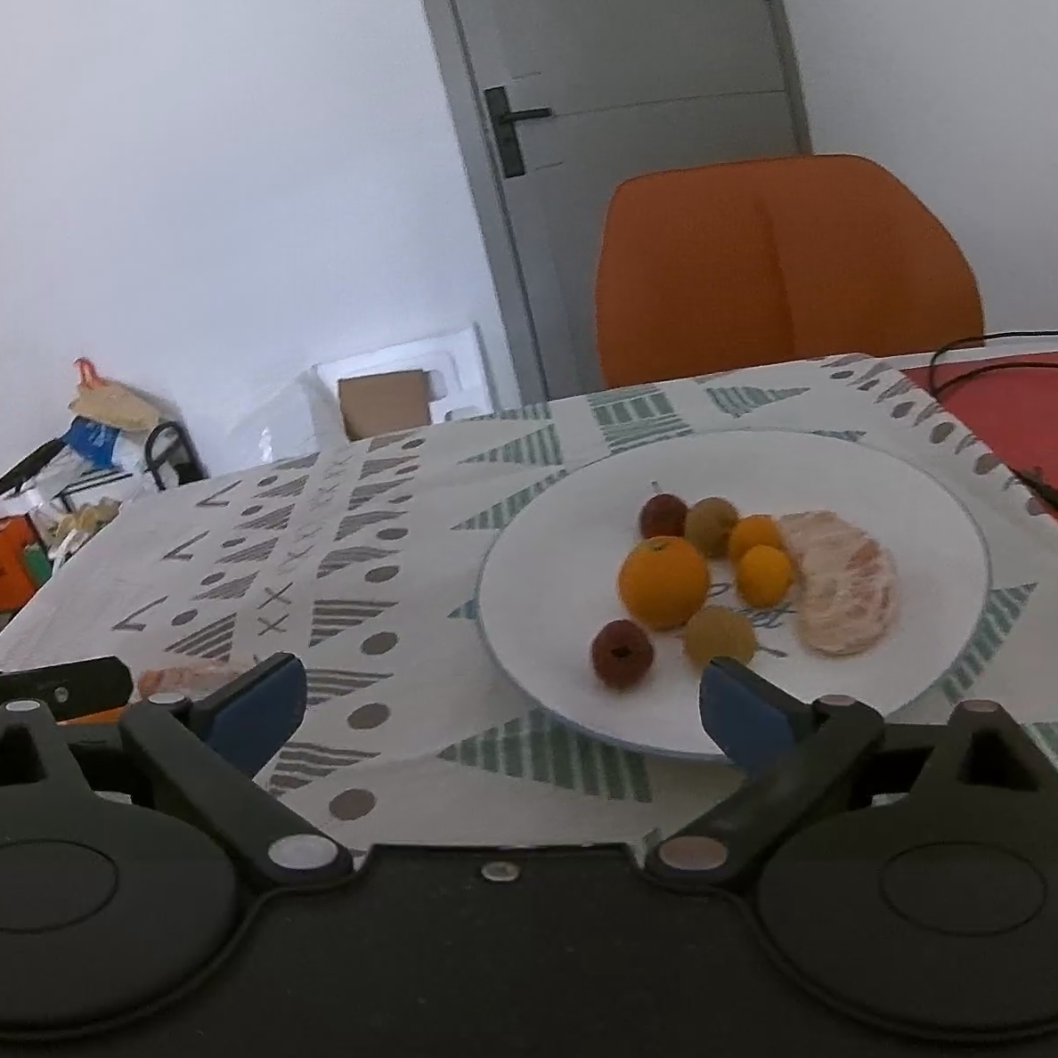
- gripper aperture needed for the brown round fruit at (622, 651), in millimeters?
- 24 mm
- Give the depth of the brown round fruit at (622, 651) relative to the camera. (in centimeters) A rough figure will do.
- 24 cm
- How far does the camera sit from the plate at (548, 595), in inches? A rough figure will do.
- 11 in
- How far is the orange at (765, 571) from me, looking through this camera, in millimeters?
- 256 mm
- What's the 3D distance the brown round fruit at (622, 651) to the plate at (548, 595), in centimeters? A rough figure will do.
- 5 cm
